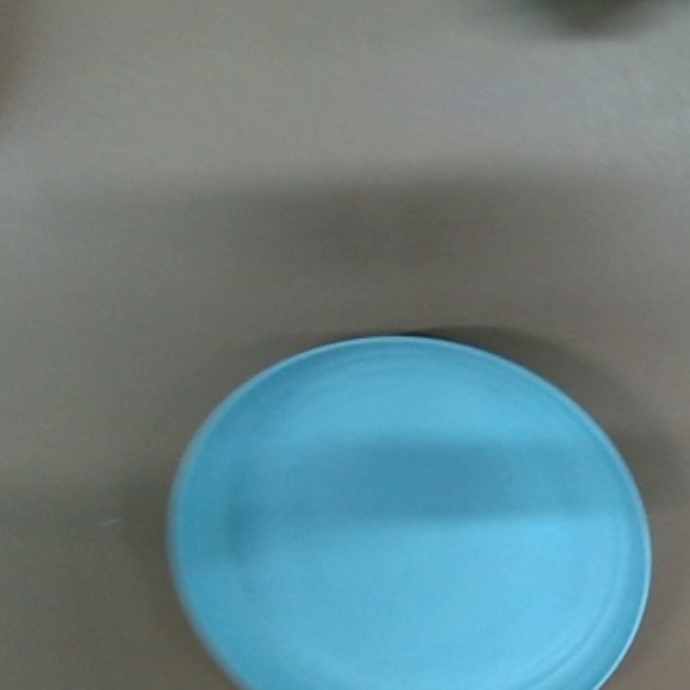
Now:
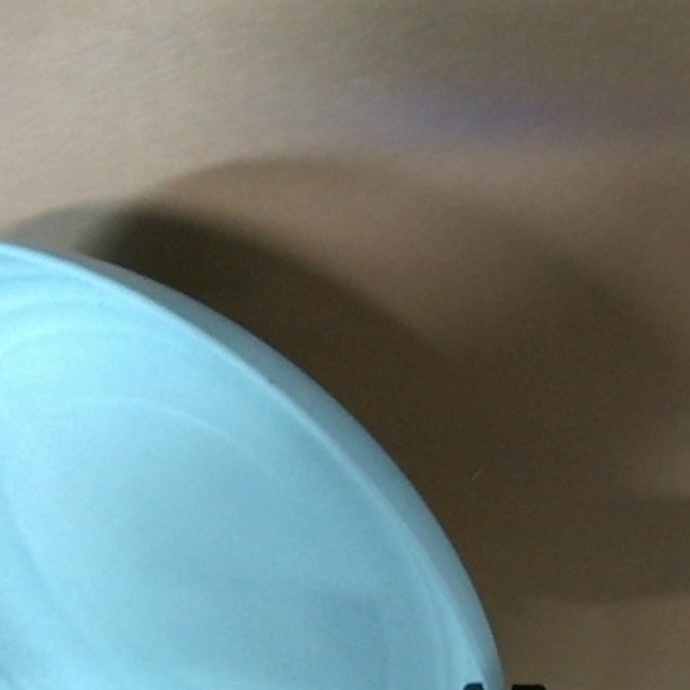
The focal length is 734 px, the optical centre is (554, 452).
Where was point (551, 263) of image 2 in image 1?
[635, 425]
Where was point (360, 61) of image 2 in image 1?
[566, 318]
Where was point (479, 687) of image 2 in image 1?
on the gripper
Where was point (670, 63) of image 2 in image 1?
out of view
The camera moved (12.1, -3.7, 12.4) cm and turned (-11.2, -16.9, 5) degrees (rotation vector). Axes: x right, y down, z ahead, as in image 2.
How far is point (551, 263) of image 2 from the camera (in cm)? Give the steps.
Match in image 1: (635, 425)
Lens distortion: small
With the camera's turn undone = (635, 425) rotated by (11.2, 16.9, -5) degrees = (865, 251)
Shift in x = 865 - 551 = 314 px
Pixels from centre = 865 - 554 = 311 px
Depth = (focal length · move right - pixels from centre · move ahead) / shift = (734 · 12.1 - 311 · 12.4) / 314 = (8881.4 - 3856.4) / 314 = 5025 / 314 = 16.0 cm
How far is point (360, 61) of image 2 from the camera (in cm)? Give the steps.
Match in image 1: (566, 318)
Lens distortion: small
With the camera's turn undone = (566, 318) rotated by (11.2, 16.9, -5) degrees = (778, 140)
Shift in x = 778 - 360 = 418 px
Pixels from centre = 778 - 554 = 224 px
Depth = (focal length · move right - pixels from centre · move ahead) / shift = (734 · 12.1 - 224 · 12.4) / 418 = (8881.4 - 2777.6) / 418 = 6103.8 / 418 = 14.6 cm
